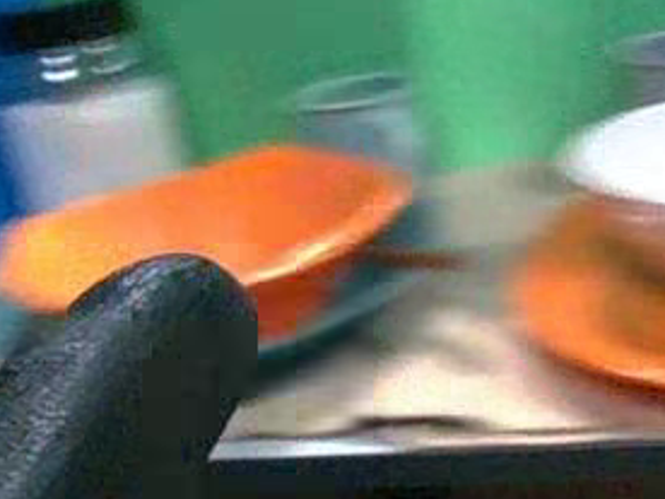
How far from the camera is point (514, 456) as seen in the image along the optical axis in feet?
1.11

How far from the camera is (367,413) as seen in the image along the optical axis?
0.38 metres

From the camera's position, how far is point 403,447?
35.5 cm

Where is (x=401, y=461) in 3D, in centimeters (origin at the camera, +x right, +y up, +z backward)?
(2.5, -7.6, -35.4)

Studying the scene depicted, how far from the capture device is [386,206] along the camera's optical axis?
1.406ft

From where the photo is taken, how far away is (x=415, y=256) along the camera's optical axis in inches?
17.24

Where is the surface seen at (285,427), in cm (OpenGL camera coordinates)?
(-1.8, -6.9, -38.9)

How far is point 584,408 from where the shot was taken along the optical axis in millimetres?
345

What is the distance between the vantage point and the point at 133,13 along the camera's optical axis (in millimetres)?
681

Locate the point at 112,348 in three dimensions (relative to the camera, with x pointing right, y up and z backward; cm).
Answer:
(-1.6, -0.7, -7.7)

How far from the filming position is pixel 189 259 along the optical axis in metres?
0.09

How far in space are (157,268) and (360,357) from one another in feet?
1.12

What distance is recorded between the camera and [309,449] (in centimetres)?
37.0
